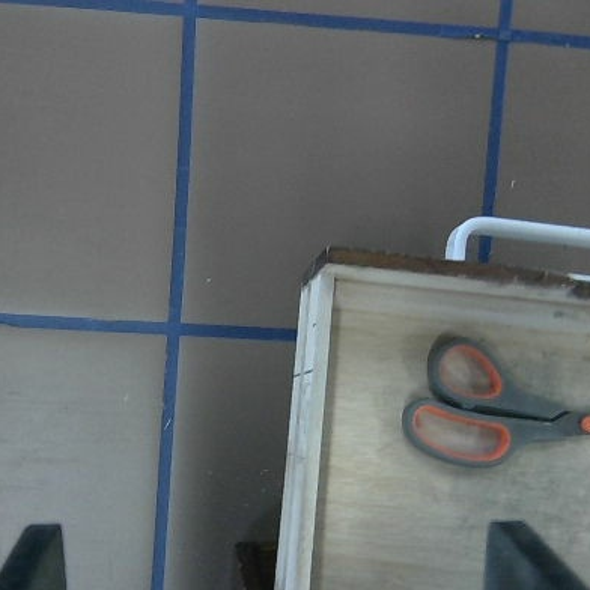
Give me the fingertip distance to the scissors. (Unit: mm) Roughly is fine. Say it as you would aloud.
Three hundred fourteen millimetres

